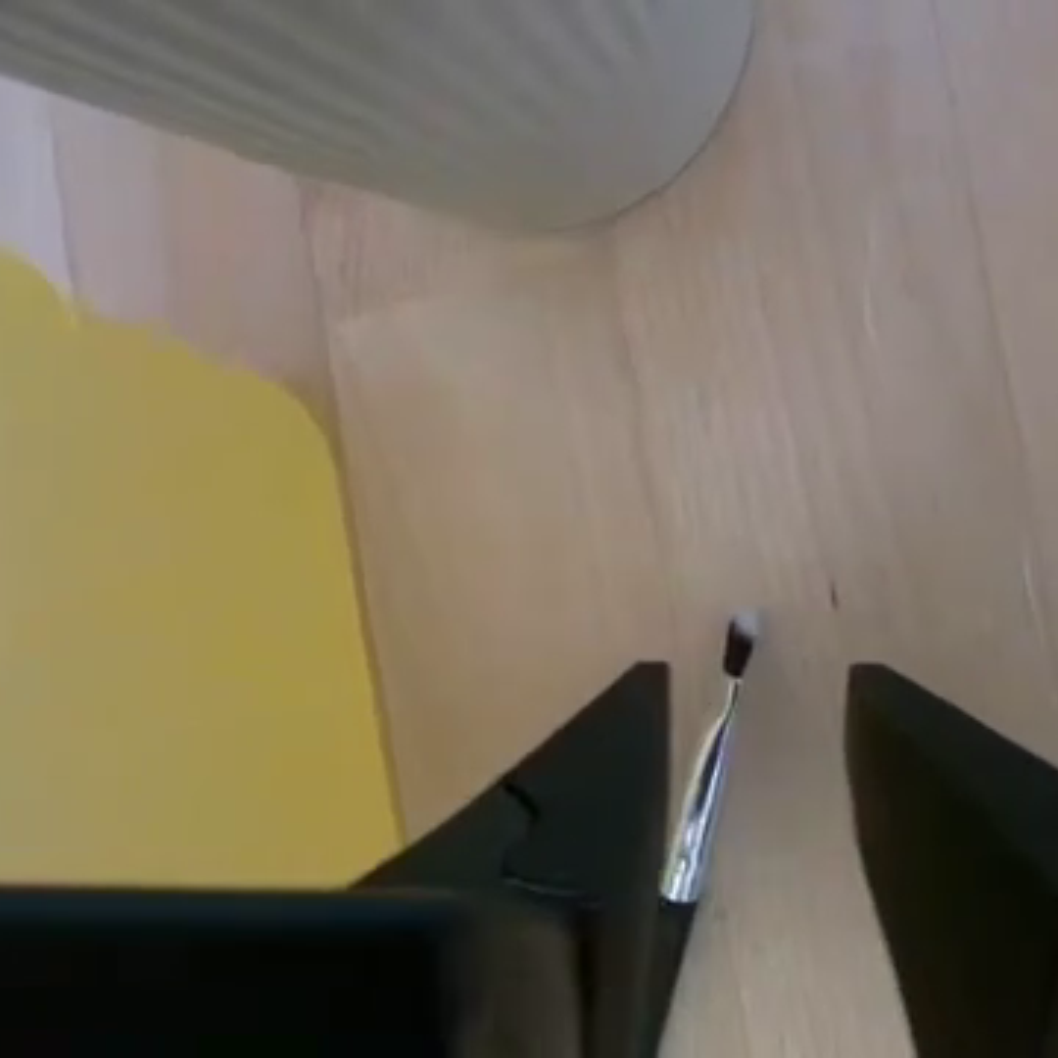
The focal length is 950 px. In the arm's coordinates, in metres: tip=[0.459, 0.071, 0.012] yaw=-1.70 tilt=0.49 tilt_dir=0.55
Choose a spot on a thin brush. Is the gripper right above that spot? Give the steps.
Thin brush: at (712, 771)
Going straight down, the gripper lands at: (781, 689)
Error right in the image ≈ -0.009 m
Error up in the image ≈ -0.011 m
Image right, in the arm's axes = (cos(yaw), sin(yaw)) = (cos(-1.70), sin(-1.70)) = (-0.129, -0.992)
Image up, in the arm's axes = (-sin(yaw), cos(yaw)) = (0.992, -0.129)
Move = error right · image right + error up · image up = -0.009 · (-0.129, -0.992) + (-0.011) · (0.992, -0.129) = (-0.010, 0.010) m
New position = tip + move = (0.459, 0.071) + (-0.010, 0.010) = (0.449, 0.081) m
Distance to move = √((-0.010)² + 0.010²) = 0.014 m
Lined up (within 0.02 m)? 0.014 < 0.02, so yes
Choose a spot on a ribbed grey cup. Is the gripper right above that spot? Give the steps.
Ribbed grey cup: at (368, 86)
Going straight down, the gripper lands at: (781, 689)
Error right in the image ≈ -0.018 m
Error up in the image ≈ 0.053 m
Image right, in the arm's axes = (cos(yaw), sin(yaw)) = (cos(-1.70), sin(-1.70)) = (-0.129, -0.992)
Image up, in the arm's axes = (-sin(yaw), cos(yaw)) = (0.992, -0.129)
Move = error right · image right + error up · image up = -0.018 · (-0.129, -0.992) + 0.053 · (0.992, -0.129) = (0.055, 0.011) m
New position = tip + move = (0.459, 0.071) + (0.055, 0.011) = (0.514, 0.082) m
Distance to move = √(0.055² + 0.011²) = 0.056 m
Lined up (within 0.02 m)? 0.056 ≥ 0.02, so no
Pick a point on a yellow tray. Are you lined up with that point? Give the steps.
Yellow tray: at (74, 589)
Going straight down, the gripper lands at: (781, 689)
Error right in the image ≈ -0.054 m
Error up in the image ≈ 0.014 m
Image right, in the arm's axes = (cos(yaw), sin(yaw)) = (cos(-1.70), sin(-1.70)) = (-0.129, -0.992)
Image up, in the arm's axes = (-sin(yaw), cos(yaw)) = (0.992, -0.129)
Move = error right · image right + error up · image up = -0.054 · (-0.129, -0.992) + 0.014 · (0.992, -0.129) = (0.021, 0.052) m
New position = tip + move = (0.459, 0.071) + (0.021, 0.052) = (0.480, 0.123) m
Distance to move = √(0.021² + 0.052²) = 0.056 m
Lined up (within 0.02 m)? 0.056 ≥ 0.02, so no
